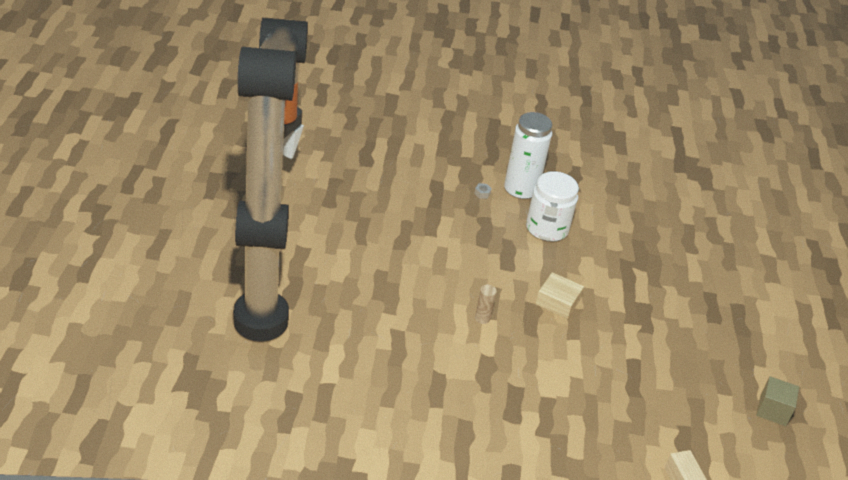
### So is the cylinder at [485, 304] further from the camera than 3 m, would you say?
No.

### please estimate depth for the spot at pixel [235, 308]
1.64 m.

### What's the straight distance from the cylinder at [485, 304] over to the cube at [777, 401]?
0.45 m.

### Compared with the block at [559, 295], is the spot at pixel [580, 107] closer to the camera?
No.

